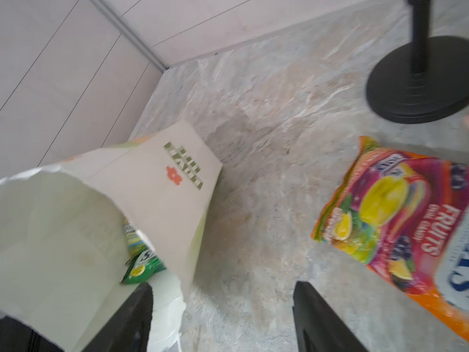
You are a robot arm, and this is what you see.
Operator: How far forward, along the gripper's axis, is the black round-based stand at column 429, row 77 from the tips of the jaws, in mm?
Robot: Approx. 215 mm.
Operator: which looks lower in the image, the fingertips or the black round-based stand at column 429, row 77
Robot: The fingertips.
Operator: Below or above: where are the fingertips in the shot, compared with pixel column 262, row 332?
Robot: Above.
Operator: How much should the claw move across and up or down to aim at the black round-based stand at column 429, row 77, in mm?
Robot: 245 mm right, then 55 mm up.
